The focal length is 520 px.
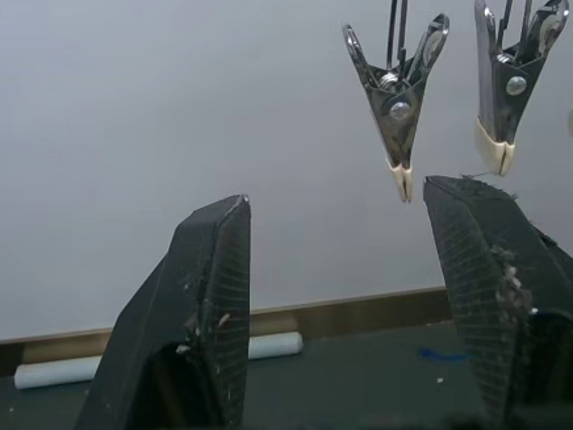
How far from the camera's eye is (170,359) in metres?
0.066

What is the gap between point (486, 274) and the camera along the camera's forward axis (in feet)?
0.236

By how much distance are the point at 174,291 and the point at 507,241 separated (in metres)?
0.047

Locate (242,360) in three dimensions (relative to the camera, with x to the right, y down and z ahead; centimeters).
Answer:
(-0.7, 2.4, 8.9)

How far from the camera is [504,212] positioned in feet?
0.257

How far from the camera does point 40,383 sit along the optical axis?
1035 mm

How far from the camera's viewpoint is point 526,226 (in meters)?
0.075

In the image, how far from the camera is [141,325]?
69mm

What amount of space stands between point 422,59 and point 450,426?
0.594ft

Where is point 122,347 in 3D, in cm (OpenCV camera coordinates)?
(-2.1, 1.7, 6.7)

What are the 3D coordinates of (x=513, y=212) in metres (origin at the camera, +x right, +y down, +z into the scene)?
(0.035, 0.000, 0.078)

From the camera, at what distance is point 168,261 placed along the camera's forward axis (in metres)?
0.078

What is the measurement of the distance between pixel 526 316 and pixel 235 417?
43 mm

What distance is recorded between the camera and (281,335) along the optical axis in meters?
1.076

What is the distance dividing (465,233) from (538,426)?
0.104 feet

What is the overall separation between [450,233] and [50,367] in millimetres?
1103

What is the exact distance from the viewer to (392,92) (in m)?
0.224

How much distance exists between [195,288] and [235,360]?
17mm
